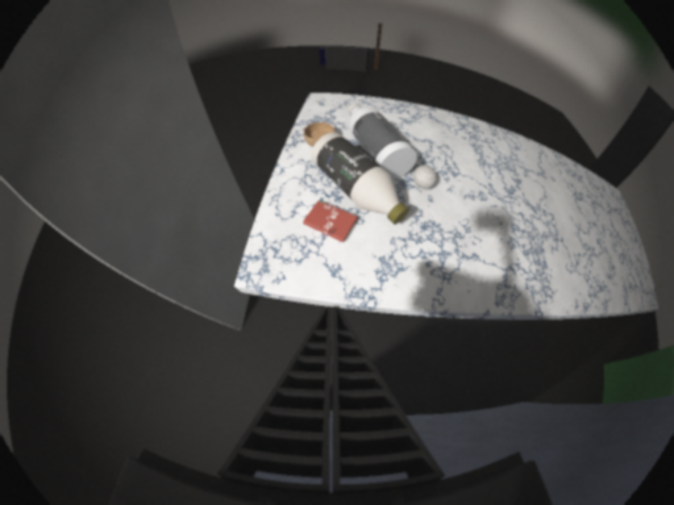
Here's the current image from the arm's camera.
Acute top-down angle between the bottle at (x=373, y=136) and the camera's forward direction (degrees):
21
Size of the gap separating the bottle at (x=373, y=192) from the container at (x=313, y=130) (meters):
0.039
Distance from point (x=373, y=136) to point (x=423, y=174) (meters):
0.101
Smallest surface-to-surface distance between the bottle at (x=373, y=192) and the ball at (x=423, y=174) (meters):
0.052
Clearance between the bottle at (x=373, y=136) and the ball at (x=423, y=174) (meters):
0.008
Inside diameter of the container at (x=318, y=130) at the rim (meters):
0.058
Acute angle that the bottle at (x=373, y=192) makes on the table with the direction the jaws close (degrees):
53
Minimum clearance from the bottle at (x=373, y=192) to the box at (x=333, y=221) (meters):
0.012
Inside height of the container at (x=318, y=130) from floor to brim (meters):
0.019
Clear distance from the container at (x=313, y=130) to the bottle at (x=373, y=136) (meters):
0.027
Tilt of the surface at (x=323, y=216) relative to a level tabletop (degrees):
0
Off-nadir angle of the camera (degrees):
26
